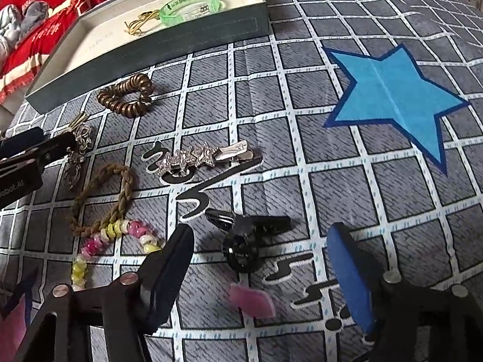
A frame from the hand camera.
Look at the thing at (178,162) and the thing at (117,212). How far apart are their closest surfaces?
0.011 metres
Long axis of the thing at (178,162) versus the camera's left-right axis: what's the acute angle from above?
5 deg
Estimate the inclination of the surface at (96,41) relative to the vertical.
89 deg
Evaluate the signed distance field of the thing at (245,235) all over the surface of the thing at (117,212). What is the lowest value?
0.055 metres
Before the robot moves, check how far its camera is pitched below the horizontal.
62 deg
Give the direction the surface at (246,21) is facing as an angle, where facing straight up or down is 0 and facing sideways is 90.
89 deg
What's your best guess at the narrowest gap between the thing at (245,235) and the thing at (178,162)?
0.026 metres
